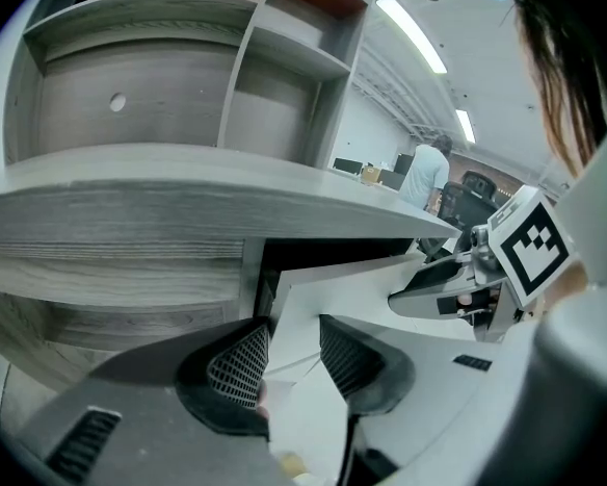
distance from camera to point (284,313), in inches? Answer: Estimated at 3.6 inches.
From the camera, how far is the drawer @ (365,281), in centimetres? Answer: Somewhere near 11.4 centimetres.
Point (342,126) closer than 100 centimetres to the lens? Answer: No.
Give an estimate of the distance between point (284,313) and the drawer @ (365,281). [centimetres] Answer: roughly 6.5 centimetres
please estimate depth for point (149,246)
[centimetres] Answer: 5.4 centimetres from the camera.
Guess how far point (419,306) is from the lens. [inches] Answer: Roughly 5.4 inches.
